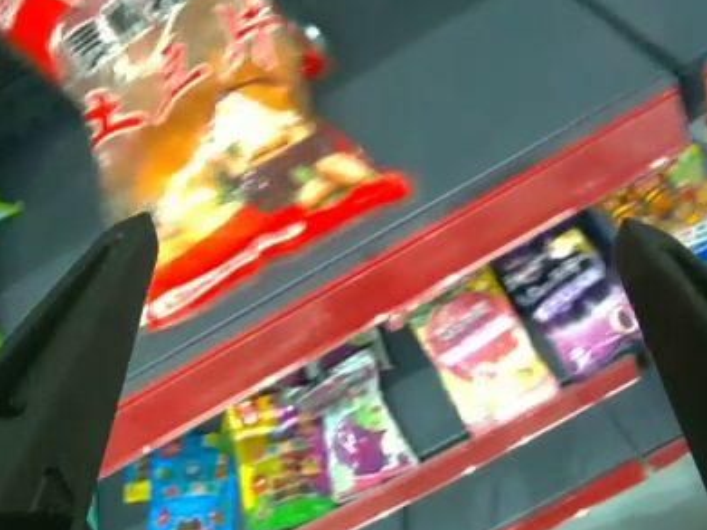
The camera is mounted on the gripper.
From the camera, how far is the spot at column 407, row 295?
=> ~34.6 cm
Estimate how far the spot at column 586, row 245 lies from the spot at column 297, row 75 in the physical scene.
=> ~48.1 cm
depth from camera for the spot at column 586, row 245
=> ~71.0 cm
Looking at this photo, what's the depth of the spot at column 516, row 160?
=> ~33.5 cm
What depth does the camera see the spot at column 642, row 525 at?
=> ~98.7 cm
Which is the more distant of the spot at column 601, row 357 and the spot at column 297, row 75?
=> The spot at column 601, row 357
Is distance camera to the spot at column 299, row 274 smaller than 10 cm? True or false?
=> False
